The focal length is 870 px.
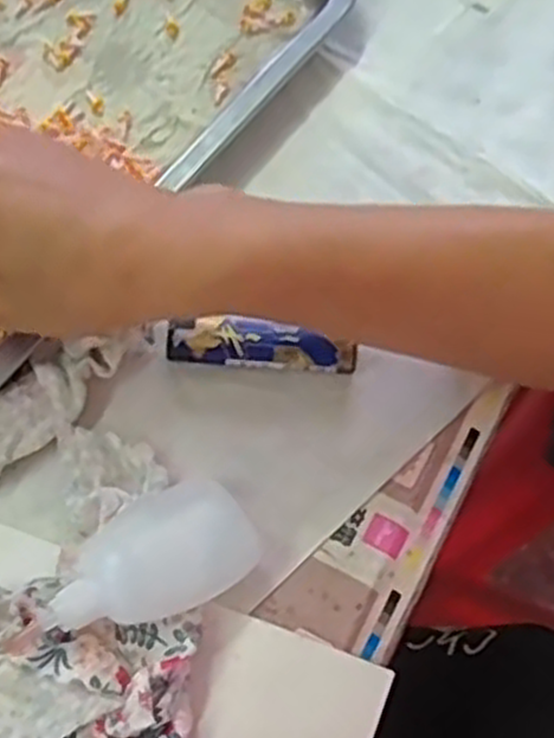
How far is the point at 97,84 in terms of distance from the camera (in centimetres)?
44.6

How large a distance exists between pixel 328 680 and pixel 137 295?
161mm

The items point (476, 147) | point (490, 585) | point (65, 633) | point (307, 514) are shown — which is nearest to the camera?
point (65, 633)

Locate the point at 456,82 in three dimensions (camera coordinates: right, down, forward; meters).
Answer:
(0.082, -0.131, 0.455)

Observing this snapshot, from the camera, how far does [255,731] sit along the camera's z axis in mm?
311

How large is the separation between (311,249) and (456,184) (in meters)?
0.14

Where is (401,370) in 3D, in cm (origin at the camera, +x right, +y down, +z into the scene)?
(5.2, 0.2, 38.3)

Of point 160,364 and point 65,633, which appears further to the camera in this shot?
point 160,364

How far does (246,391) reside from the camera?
0.38m

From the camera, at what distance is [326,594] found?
1.119 feet

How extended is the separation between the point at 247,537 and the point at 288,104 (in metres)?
0.22

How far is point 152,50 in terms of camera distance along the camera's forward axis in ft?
1.50

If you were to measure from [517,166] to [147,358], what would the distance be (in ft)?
0.62

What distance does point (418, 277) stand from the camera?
0.33m

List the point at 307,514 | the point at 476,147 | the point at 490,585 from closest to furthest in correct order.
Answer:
the point at 307,514, the point at 476,147, the point at 490,585

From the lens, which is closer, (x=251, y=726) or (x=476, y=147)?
(x=251, y=726)

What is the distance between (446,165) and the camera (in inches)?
17.05

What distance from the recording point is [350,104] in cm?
44.6

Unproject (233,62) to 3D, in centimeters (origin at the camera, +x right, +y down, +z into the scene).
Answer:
(-2.3, -14.5, 45.5)

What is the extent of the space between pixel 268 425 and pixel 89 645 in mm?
118

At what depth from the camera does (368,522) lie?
355 mm

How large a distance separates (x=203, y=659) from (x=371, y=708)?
0.221ft

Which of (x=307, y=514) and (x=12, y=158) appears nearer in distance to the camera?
(x=12, y=158)
